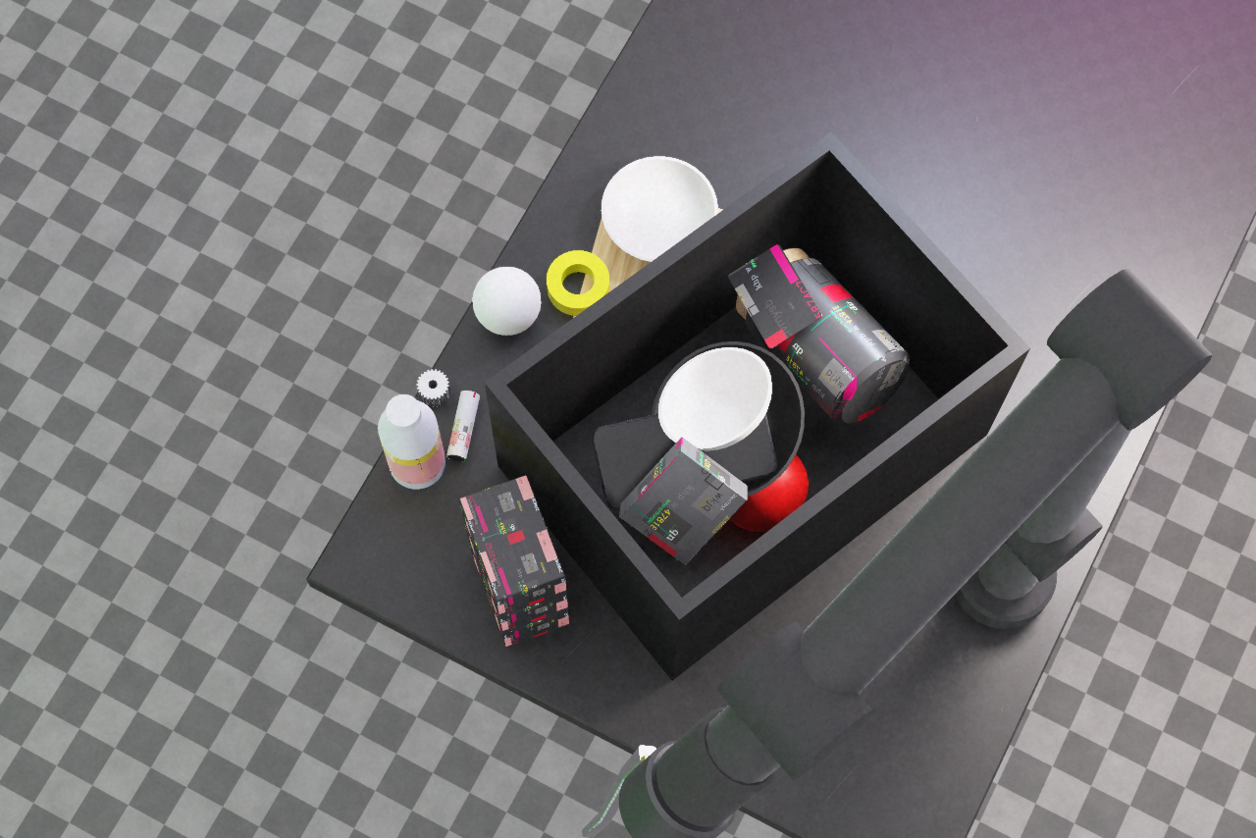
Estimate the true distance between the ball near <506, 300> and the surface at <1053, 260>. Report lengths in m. 0.53 m.
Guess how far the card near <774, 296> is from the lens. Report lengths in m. 1.85 m.
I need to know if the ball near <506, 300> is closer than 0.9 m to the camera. No.
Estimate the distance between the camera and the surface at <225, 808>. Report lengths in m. 2.71 m.
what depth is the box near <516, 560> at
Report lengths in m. 1.77 m.
